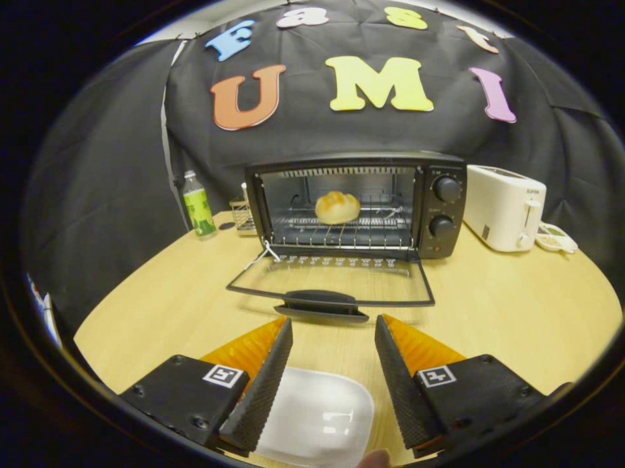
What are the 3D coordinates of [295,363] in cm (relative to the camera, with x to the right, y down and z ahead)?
(-2.2, 15.4, 18.3)

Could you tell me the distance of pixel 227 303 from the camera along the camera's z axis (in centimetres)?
29.2

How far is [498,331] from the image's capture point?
0.146 metres

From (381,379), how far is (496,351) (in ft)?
0.437

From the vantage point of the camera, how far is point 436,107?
488 millimetres

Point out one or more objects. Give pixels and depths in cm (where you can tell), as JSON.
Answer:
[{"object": "green-labelled bottle", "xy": [198, 206], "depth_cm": 49.2}, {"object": "small dish", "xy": [556, 238]}, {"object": "empty white dish", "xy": [317, 419]}, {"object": "golden bread roll", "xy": [337, 207], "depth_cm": 33.1}, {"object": "small wire holder", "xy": [243, 214]}, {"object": "wooden table", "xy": [499, 312], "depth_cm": 17.0}]

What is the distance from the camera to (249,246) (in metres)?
0.471

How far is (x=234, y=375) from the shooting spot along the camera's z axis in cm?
6.4

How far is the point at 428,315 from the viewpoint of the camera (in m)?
0.208

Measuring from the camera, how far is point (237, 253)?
446mm

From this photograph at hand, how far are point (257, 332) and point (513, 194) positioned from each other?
407mm

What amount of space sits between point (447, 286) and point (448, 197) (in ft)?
0.463

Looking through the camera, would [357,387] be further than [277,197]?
No

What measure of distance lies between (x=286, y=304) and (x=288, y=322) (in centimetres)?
10.5

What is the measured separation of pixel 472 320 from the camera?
0.179 m

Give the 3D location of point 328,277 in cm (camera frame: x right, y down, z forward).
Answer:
(2.4, 7.7, 31.8)

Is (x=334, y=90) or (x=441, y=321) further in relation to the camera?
(x=334, y=90)

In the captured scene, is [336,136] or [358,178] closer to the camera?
[358,178]
